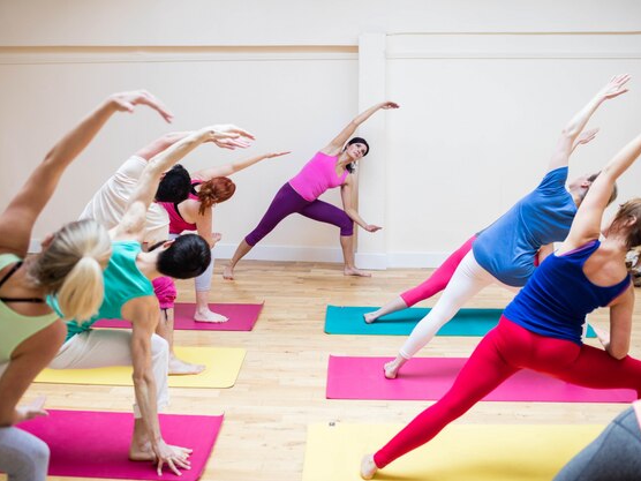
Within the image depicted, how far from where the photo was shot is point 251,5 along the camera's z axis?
568 centimetres

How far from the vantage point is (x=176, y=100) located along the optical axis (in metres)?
5.89

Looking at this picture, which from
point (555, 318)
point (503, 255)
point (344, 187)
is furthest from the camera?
point (344, 187)

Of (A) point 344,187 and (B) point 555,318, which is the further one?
(A) point 344,187

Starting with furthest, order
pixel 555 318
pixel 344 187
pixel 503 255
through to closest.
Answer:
1. pixel 344 187
2. pixel 503 255
3. pixel 555 318

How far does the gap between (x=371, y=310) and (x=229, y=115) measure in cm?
231

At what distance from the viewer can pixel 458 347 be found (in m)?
3.96

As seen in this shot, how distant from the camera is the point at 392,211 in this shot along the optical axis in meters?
5.86

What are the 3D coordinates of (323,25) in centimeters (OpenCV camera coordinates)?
(2, -177, 566)

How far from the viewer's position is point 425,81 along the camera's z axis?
5.65 metres

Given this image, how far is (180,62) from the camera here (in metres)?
5.83

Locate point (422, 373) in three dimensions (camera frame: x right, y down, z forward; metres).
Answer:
(0.53, 0.69, 3.57)

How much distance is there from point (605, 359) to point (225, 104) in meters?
4.24

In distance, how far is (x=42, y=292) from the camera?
176cm

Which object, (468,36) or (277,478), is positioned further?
(468,36)

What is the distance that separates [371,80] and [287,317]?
2211 mm

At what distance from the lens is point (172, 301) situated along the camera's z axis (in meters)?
3.44

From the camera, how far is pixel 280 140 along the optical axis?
5912 mm

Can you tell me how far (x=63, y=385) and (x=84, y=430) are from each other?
1.83ft

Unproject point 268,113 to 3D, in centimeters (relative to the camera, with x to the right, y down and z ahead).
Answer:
(-45, -109, 588)

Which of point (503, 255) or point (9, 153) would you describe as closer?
point (503, 255)

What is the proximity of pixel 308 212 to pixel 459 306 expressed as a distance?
88.5 inches

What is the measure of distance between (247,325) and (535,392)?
5.83 feet
